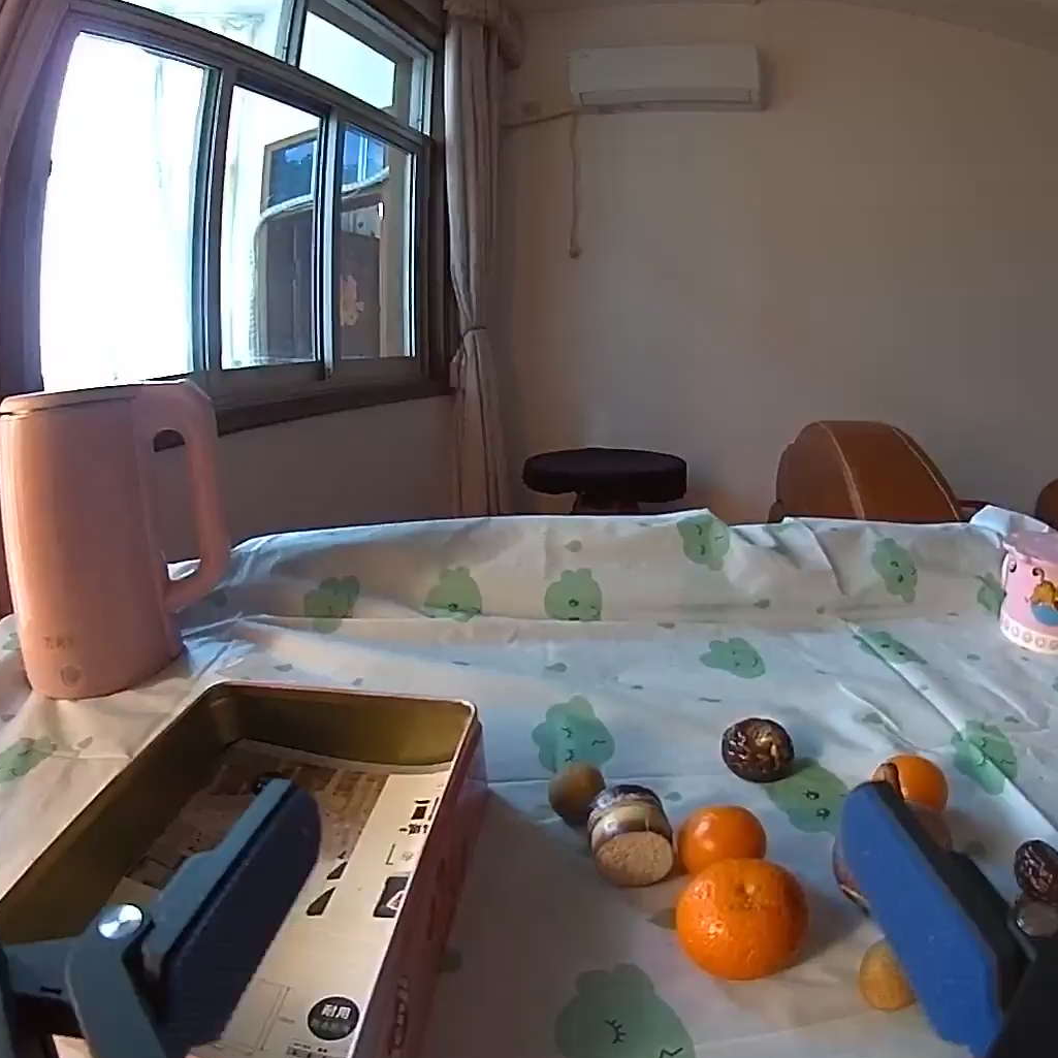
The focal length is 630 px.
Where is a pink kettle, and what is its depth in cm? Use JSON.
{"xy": [101, 541], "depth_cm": 34.1}
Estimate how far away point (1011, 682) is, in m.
0.38
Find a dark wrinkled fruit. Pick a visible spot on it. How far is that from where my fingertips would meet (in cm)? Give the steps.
Where the fingertips would meet: at (576, 771), depth ≈ 13.1 cm
Dark wrinkled fruit: at (759, 747), depth ≈ 29.9 cm
Forward = object depth - fingertip depth = 29.9 - 13.1 = 16.8 cm
Right of the fingertips ≈ 9.0 cm
Down from the fingertips ≈ 3.5 cm
Total distance = √(forward² + right² + down²) = √(16.8² + 9.0² + 3.5²) = 19.4 cm
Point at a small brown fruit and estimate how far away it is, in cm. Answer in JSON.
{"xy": [576, 789], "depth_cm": 27.0}
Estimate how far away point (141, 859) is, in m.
0.22
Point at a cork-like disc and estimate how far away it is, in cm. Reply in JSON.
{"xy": [635, 844], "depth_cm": 23.1}
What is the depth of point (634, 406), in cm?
254.2
